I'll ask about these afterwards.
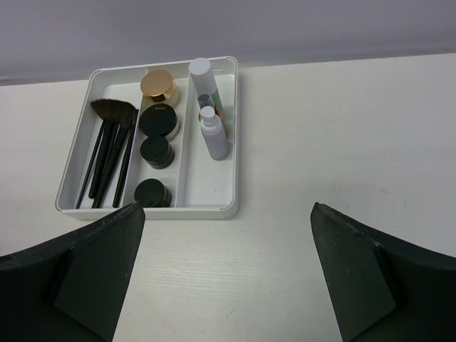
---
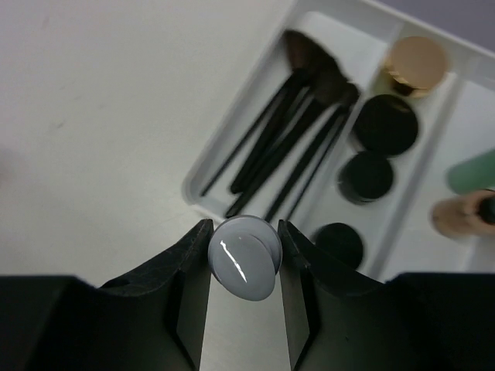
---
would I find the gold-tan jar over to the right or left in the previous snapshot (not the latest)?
Left.
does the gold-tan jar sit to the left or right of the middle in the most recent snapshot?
Right.
